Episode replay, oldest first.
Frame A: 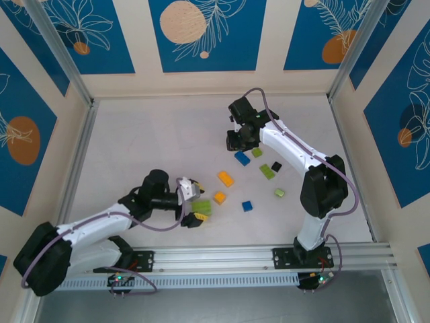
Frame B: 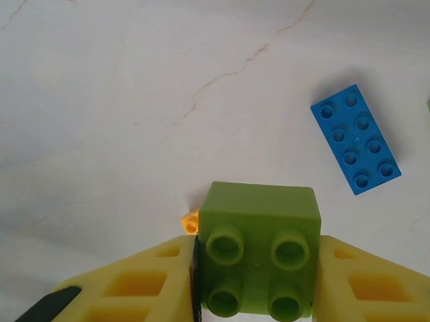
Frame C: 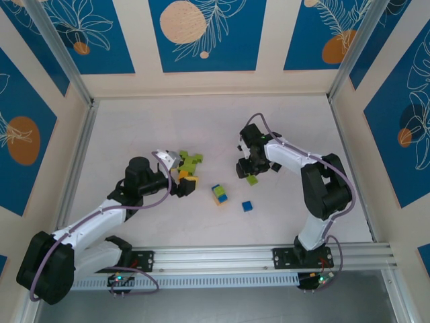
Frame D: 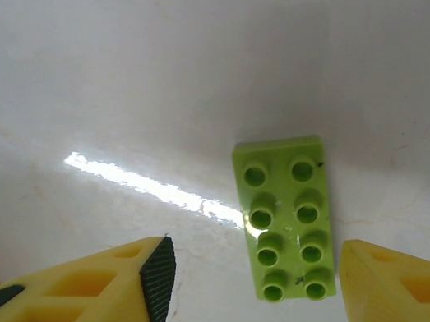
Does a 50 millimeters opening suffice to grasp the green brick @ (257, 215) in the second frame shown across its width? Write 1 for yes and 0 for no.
1

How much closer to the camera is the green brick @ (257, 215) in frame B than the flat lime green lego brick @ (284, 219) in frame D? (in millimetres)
35

